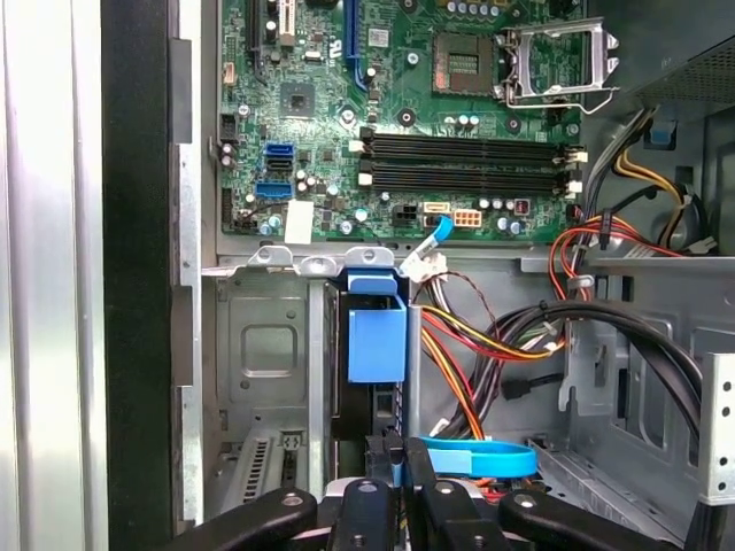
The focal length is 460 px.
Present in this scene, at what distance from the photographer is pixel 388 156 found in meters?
0.291

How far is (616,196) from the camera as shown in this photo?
33.1 centimetres

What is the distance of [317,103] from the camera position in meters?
0.290

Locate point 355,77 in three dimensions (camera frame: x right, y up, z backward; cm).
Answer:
(-0.8, 13.2, -29.2)

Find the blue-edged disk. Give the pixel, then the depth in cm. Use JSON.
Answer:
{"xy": [377, 338], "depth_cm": 16.0}

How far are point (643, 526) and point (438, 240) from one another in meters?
0.176

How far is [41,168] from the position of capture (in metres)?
0.289

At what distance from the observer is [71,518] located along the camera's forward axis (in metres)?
0.302

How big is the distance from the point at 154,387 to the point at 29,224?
228 mm

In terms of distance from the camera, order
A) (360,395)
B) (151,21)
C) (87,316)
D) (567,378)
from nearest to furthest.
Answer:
(151,21) → (360,395) → (567,378) → (87,316)

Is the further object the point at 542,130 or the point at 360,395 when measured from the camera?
the point at 542,130

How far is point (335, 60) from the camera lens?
291 millimetres

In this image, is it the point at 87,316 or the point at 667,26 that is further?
the point at 87,316

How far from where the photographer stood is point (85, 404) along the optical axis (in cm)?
30.0

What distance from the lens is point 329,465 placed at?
166mm

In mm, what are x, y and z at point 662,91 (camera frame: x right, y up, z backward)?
(181, 117, -275)

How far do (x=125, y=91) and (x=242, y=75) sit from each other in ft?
0.555

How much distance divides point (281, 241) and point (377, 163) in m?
0.079
